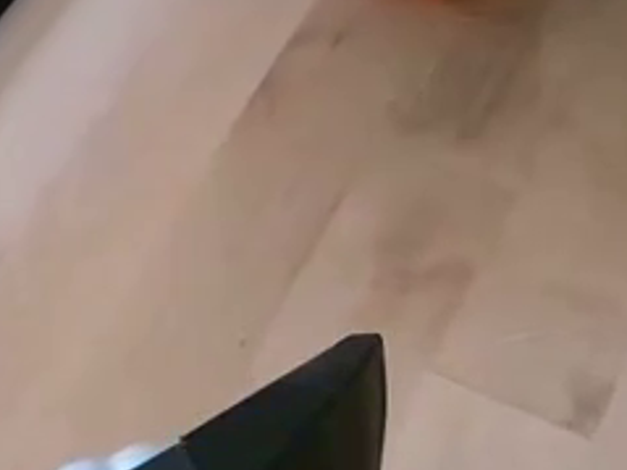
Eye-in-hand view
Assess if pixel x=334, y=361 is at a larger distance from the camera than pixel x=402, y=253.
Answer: No
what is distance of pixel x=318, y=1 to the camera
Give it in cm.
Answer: 29.1 cm
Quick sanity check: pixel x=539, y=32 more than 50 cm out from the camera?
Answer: No
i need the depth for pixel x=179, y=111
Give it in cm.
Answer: 29.1 cm
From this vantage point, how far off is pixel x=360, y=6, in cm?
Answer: 28.3 cm
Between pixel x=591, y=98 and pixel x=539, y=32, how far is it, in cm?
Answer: 3.0 cm
